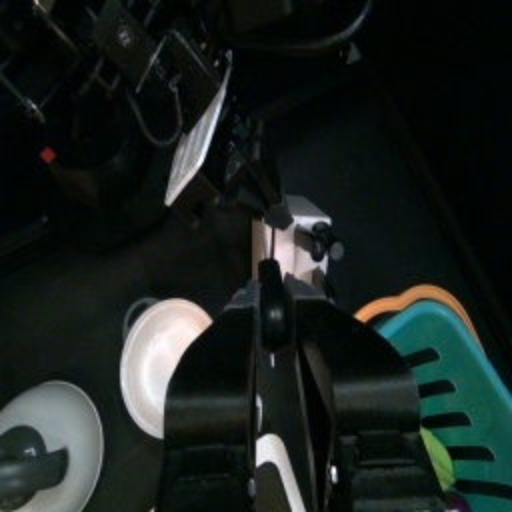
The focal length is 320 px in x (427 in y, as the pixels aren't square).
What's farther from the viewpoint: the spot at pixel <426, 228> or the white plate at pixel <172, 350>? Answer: the spot at pixel <426, 228>
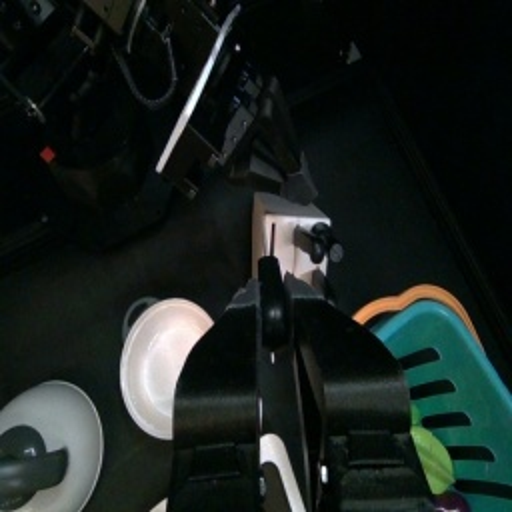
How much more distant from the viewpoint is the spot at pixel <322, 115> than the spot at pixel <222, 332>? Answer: about 44.1 centimetres
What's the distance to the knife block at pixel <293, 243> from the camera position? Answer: about 33.3 centimetres
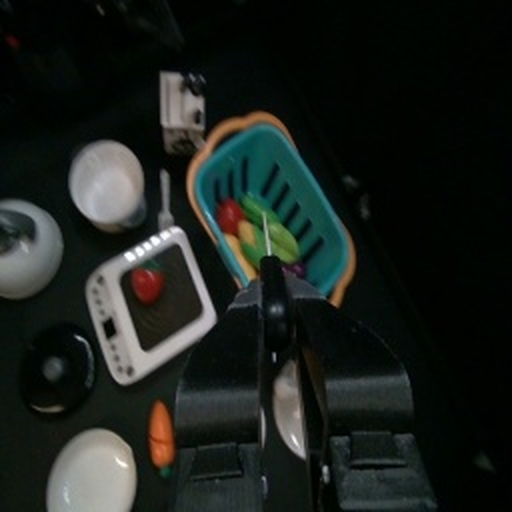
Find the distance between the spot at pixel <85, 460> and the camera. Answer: about 46.8 centimetres
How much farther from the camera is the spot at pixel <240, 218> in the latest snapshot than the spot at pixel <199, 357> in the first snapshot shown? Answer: 50.2 centimetres
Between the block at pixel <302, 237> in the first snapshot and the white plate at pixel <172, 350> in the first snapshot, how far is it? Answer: about 21.4 centimetres
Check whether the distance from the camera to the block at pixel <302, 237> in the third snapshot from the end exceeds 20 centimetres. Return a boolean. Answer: true
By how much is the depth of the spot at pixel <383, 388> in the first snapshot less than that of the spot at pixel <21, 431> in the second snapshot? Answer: 24.5 centimetres
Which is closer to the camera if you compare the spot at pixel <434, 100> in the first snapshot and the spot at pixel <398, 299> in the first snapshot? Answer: the spot at pixel <398, 299> in the first snapshot
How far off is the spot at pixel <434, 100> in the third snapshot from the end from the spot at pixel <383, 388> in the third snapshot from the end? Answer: about 48.7 centimetres
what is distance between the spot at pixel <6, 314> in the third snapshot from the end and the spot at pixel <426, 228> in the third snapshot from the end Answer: about 61.3 centimetres
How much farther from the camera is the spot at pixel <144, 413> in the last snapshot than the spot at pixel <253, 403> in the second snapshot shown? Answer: 43.7 centimetres
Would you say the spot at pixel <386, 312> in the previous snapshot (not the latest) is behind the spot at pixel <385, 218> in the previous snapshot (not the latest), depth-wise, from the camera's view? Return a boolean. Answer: false
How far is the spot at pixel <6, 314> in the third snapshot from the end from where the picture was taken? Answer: about 40.9 centimetres
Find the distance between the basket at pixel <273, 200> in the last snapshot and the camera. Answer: about 62.8 centimetres
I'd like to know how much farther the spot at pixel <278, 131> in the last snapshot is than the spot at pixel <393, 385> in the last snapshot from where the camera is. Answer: about 47.3 centimetres
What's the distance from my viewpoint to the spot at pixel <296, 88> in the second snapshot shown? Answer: about 52.5 centimetres
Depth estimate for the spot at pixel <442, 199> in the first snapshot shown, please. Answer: about 49.1 centimetres
